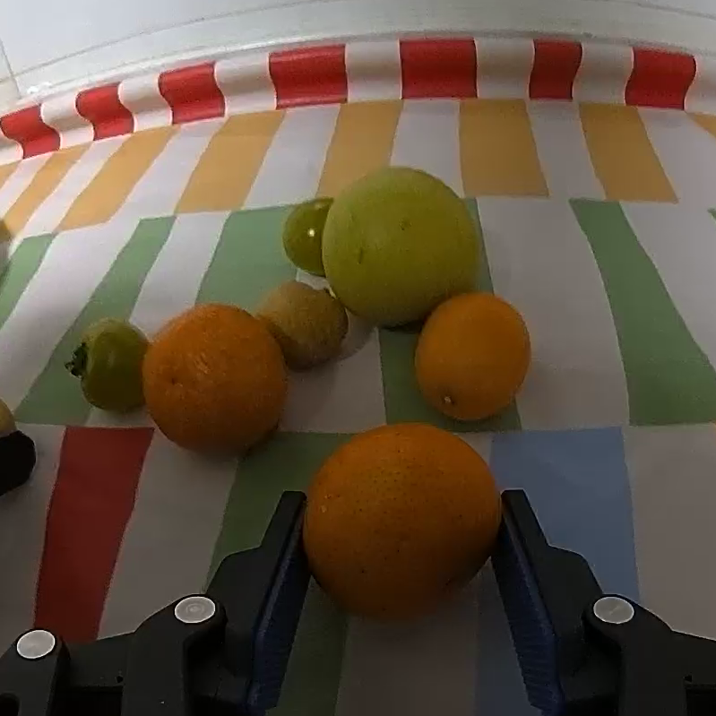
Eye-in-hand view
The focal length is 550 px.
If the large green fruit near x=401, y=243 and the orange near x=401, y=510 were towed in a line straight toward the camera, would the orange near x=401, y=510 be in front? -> Yes.
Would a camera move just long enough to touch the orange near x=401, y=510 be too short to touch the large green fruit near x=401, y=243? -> Yes.
